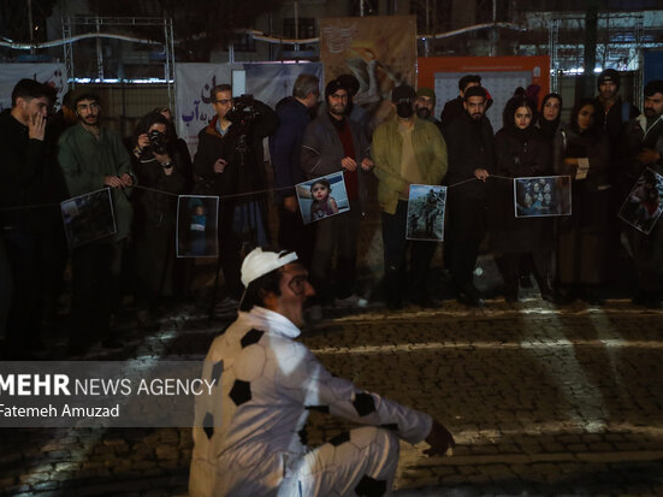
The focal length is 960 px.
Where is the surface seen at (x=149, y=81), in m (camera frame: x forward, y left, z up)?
(22.03, 4.17, 3.84)

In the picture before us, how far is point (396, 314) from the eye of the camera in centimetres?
960

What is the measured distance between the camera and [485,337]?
857 cm

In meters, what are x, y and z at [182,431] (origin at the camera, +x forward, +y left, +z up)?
(6.30, 0.98, -1.20)

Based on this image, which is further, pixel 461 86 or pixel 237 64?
pixel 237 64

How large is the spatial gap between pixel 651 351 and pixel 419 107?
4334 mm

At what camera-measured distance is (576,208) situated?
10110 mm

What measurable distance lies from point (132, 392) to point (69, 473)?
1.57m

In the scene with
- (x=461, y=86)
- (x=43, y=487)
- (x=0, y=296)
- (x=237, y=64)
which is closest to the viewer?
(x=43, y=487)

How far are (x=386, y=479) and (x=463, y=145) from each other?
6.04m

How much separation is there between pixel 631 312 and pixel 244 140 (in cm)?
417

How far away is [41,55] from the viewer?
71.4ft

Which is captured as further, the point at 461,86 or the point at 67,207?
the point at 461,86

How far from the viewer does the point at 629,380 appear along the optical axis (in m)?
7.21

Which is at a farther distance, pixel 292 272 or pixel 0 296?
pixel 0 296

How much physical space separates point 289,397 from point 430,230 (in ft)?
19.2

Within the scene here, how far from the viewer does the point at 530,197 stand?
32.5ft

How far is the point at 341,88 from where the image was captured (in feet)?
30.9

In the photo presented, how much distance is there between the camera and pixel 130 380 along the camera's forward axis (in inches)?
296

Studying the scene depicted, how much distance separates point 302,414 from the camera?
410 cm

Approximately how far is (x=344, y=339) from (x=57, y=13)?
43272 millimetres

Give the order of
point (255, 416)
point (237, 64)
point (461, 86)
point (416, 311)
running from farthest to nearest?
point (237, 64)
point (461, 86)
point (416, 311)
point (255, 416)

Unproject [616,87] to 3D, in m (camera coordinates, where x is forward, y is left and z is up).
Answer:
(10.52, -3.12, 1.76)
